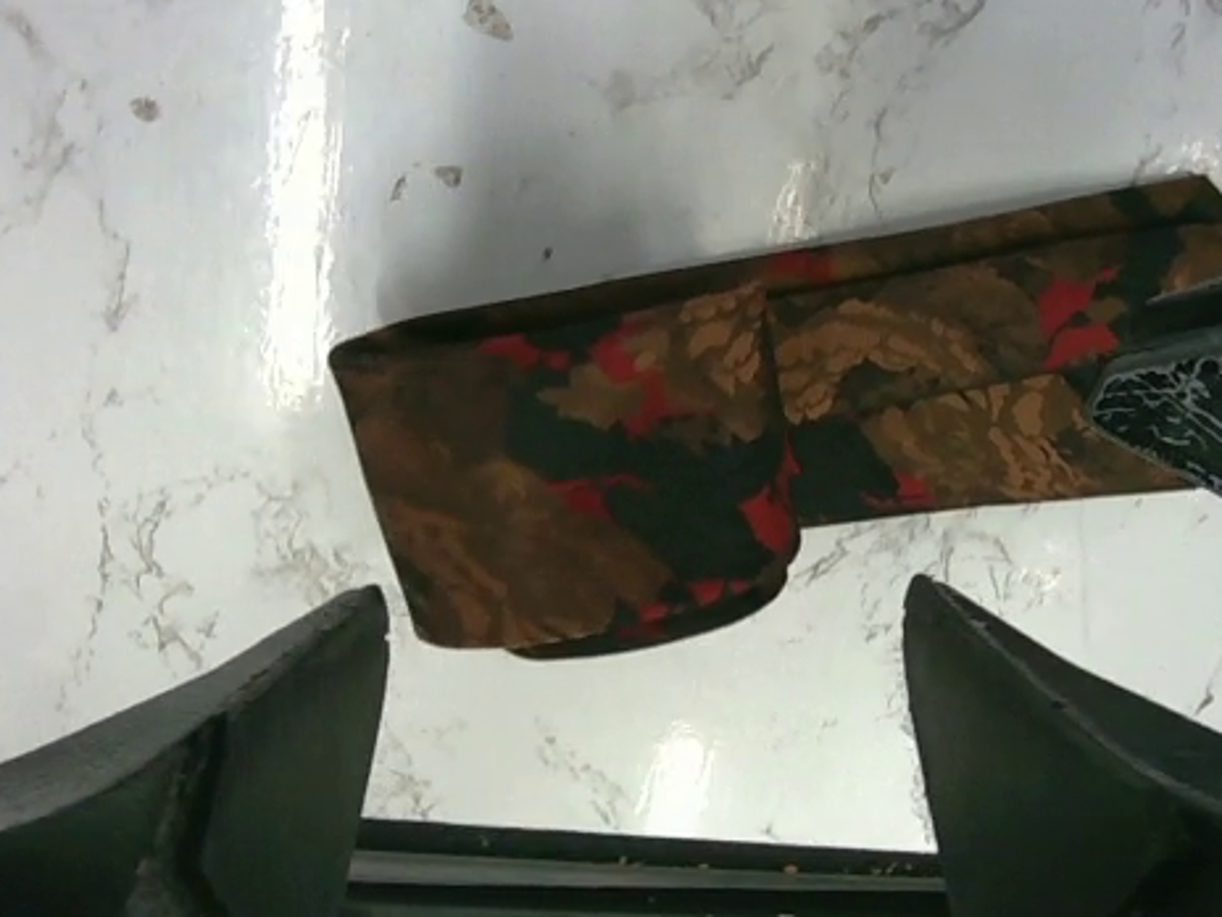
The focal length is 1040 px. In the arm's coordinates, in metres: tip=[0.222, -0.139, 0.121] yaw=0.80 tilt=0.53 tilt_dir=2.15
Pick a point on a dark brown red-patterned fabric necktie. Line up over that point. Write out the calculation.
Dark brown red-patterned fabric necktie: at (601, 465)
Spot straight below the gripper: (608, 470)
Error right in the picture ≈ -0.001 m
Error up in the picture ≈ 0.001 m
Picture right, in the arm's axes = (cos(yaw), sin(yaw)) = (cos(0.80), sin(0.80)) = (0.697, 0.717)
Picture up, in the arm's axes = (-sin(yaw), cos(yaw)) = (-0.717, 0.697)
Move = error right * picture right + error up * picture up = -0.001 * (0.697, 0.717) + 0.001 * (-0.717, 0.697) = (-0.001, 0.000) m
New position = tip + move = (0.222, -0.139) + (-0.001, 0.000) = (0.221, -0.139) m
Distance to move = sqrt((-0.001)^2 + 0.000^2) = 0.001 m
Lined up already (within 0.02 m)? 0.001 < 0.02, so yes
